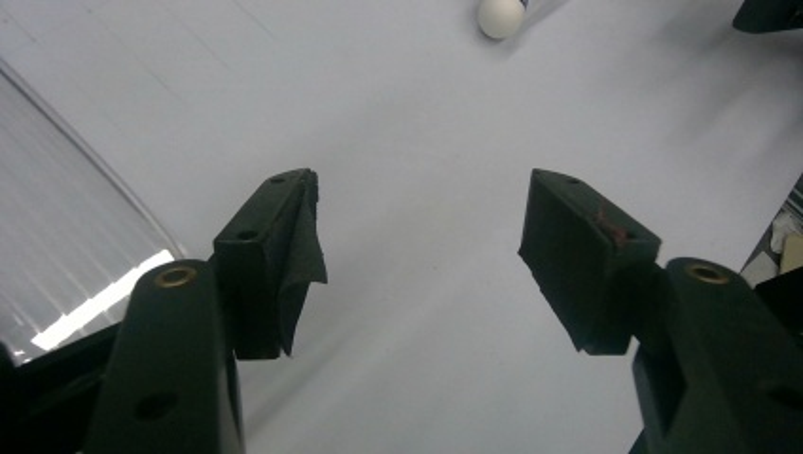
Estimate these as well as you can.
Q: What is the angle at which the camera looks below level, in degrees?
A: 71
